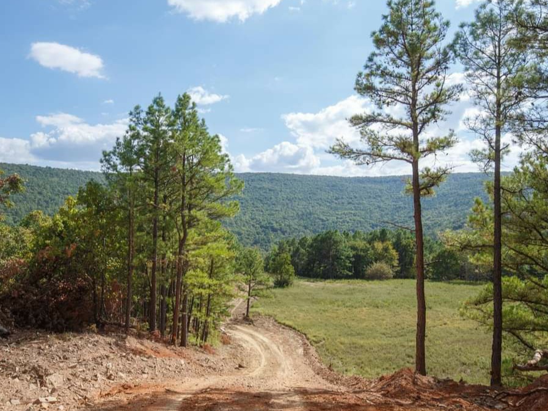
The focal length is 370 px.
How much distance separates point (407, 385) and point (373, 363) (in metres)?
14.8

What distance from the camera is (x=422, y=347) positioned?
452 inches

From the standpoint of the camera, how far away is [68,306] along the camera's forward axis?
13218 mm

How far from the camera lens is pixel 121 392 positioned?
8.31 m

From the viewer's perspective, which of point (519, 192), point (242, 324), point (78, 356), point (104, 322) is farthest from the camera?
point (242, 324)

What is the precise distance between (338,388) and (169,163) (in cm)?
1036

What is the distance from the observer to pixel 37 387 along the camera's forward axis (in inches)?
295

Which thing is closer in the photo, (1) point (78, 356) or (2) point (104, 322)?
(1) point (78, 356)

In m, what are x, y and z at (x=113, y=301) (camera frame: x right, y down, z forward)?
(-8.28, 4.99, 19.04)

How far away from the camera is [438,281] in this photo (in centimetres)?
8024

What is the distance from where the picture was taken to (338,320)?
3882 centimetres

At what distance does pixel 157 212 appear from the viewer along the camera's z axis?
14.9 metres

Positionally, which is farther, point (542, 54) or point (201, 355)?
point (201, 355)

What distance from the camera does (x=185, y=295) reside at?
1965cm

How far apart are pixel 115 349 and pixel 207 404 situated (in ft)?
19.2

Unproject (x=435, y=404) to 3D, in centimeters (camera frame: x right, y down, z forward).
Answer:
(328, 405, 773)

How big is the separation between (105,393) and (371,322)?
3355cm

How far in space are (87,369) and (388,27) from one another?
1219cm

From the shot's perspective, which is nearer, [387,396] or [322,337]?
[387,396]

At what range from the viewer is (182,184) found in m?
15.2

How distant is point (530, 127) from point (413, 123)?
2.88 m

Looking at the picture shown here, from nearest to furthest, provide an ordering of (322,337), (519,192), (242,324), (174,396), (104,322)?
1. (174,396)
2. (519,192)
3. (104,322)
4. (322,337)
5. (242,324)

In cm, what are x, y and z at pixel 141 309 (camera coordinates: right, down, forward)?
(-936, 736, 2603)
